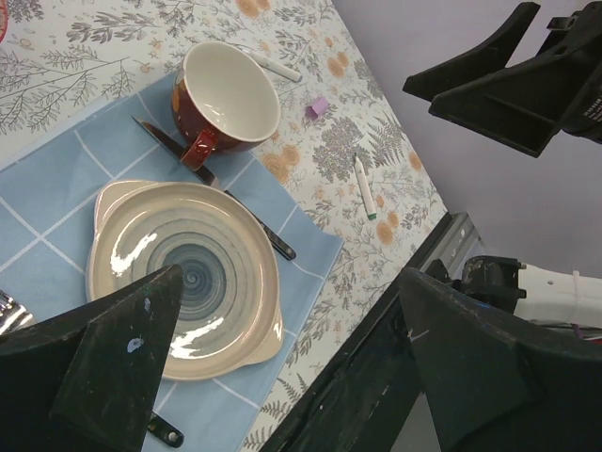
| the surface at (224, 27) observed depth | 501 mm |
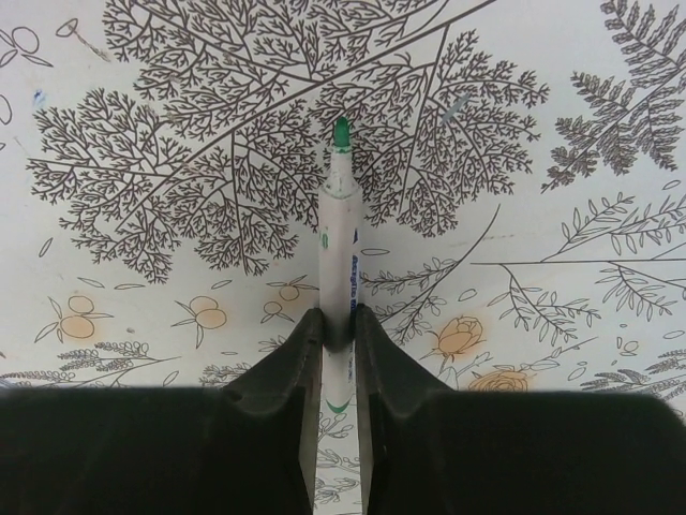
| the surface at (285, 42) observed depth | 103 mm |
